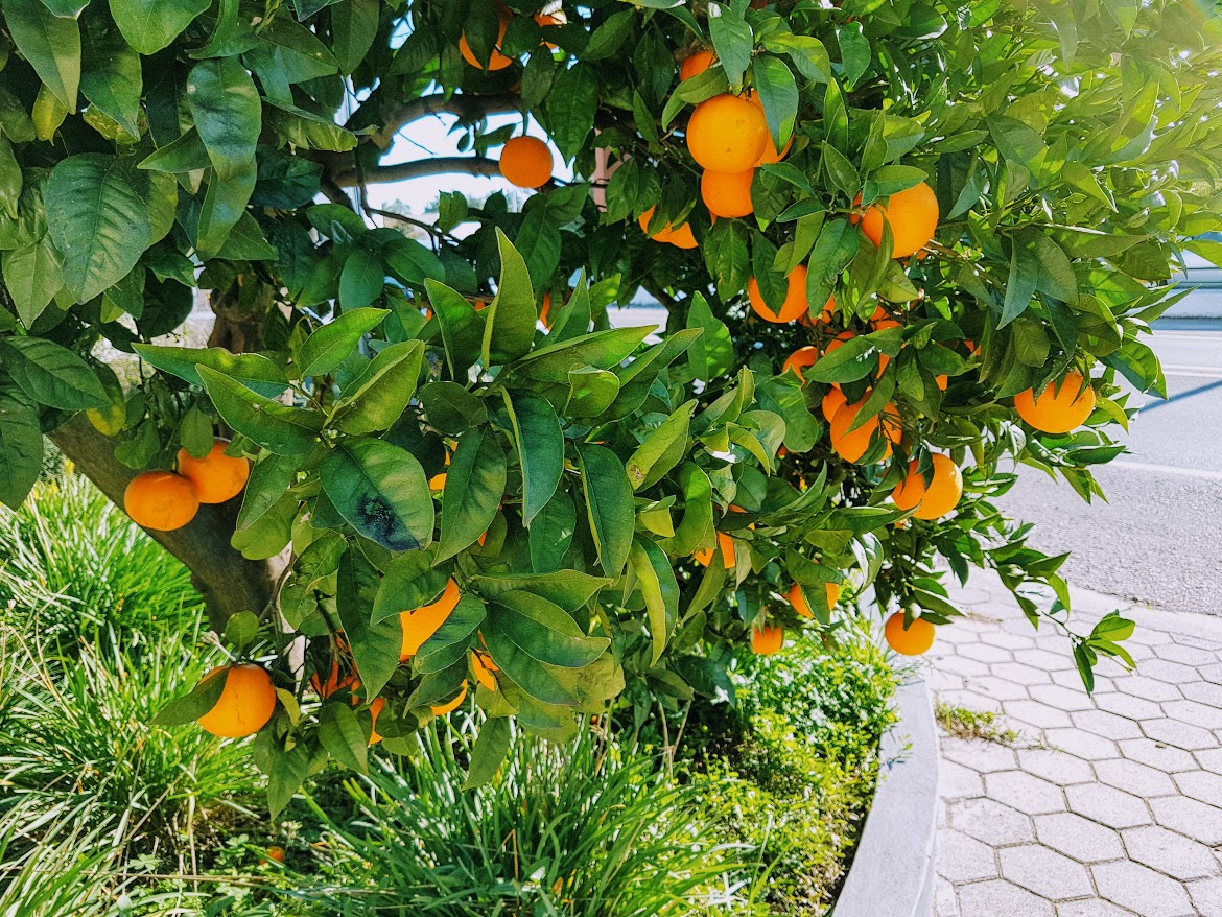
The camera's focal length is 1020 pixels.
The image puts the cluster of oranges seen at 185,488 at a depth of forty-four inches.
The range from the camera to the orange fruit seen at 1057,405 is thirty-seven inches.
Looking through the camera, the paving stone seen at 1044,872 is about seventy-nine inches away.
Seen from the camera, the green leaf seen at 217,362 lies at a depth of twenty-six inches.
